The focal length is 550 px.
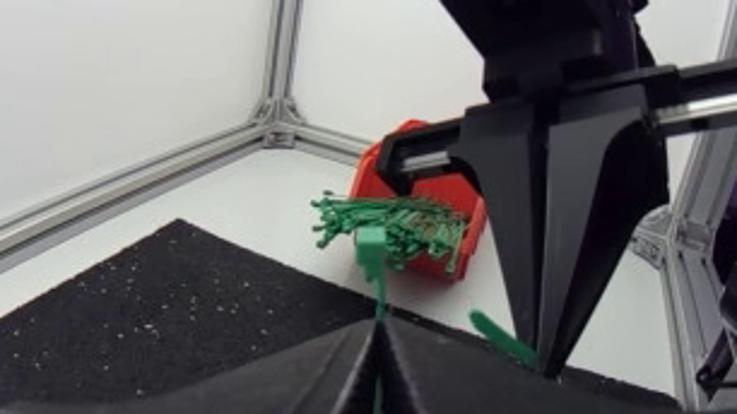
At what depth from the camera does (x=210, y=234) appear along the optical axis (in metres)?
0.609

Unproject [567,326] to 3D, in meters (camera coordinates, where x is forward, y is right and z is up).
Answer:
(0.147, 0.057, -0.035)

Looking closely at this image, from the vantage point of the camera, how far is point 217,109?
2.775 ft

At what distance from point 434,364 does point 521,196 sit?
10.0 centimetres

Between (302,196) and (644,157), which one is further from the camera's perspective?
(302,196)

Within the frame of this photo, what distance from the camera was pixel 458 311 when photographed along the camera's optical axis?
0.573 metres

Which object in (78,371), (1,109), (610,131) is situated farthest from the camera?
(1,109)

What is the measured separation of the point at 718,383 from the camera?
388mm

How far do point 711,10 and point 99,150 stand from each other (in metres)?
0.866

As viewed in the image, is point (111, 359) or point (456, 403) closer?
point (456, 403)

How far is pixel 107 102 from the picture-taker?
622mm

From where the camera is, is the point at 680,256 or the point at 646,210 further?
the point at 680,256

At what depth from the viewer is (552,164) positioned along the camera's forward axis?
6.30 inches

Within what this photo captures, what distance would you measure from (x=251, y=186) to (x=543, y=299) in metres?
0.674

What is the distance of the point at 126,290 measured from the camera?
490 mm

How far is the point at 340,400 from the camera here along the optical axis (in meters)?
0.062

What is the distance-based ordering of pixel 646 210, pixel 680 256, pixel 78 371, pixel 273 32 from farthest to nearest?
pixel 273 32 → pixel 680 256 → pixel 78 371 → pixel 646 210

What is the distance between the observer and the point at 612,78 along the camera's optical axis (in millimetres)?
162

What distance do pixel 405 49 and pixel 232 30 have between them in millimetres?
279

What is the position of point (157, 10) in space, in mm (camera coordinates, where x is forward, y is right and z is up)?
(650, -280, 257)

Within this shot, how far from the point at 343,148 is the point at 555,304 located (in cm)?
79.0

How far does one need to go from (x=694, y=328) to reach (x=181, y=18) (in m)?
0.763

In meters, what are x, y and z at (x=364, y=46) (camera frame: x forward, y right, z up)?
(0.876, -0.006, 0.264)
